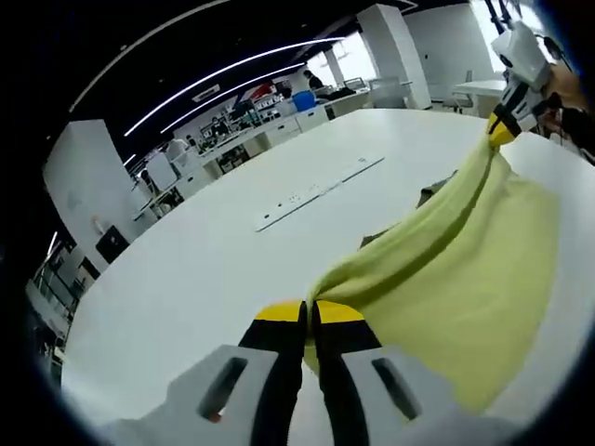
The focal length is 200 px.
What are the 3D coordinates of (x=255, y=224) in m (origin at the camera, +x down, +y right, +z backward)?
(0.007, -0.094, -0.354)

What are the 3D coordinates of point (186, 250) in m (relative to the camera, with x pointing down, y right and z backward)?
(0.070, -0.278, -0.393)

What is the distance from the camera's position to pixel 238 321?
199mm

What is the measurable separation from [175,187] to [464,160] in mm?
2415

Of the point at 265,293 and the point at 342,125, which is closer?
the point at 265,293

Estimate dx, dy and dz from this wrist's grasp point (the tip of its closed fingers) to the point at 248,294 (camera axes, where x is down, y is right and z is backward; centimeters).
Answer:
(4.3, -7.0, -10.4)

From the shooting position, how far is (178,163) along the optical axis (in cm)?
177.3

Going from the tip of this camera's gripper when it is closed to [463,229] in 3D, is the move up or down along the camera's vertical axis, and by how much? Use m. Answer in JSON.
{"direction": "up", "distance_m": 0.041}

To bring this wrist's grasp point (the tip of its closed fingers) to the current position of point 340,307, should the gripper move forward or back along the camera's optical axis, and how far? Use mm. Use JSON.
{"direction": "back", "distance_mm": 28}

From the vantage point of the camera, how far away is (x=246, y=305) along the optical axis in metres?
0.215

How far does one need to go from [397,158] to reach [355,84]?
4.216m

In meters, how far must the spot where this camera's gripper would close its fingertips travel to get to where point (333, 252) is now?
0.114

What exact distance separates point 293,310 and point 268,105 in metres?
6.066

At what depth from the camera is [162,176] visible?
1.745 meters

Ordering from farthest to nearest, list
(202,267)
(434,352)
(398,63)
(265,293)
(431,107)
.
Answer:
(431,107)
(398,63)
(202,267)
(265,293)
(434,352)

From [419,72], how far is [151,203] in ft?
16.754

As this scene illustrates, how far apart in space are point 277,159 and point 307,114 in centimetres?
176.4

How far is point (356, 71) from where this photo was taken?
4.034 m

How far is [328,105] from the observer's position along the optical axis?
221.6 cm

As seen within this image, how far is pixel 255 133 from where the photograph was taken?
6.735ft

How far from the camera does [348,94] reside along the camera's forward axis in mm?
2227

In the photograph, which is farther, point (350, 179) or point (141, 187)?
point (141, 187)

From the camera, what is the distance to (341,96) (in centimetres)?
223.5

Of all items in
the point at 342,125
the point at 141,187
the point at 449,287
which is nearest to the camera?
the point at 449,287

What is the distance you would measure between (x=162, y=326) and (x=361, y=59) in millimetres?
5737

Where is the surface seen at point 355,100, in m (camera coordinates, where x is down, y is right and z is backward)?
(-1.689, 0.699, -2.348)

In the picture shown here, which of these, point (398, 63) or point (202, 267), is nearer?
point (202, 267)
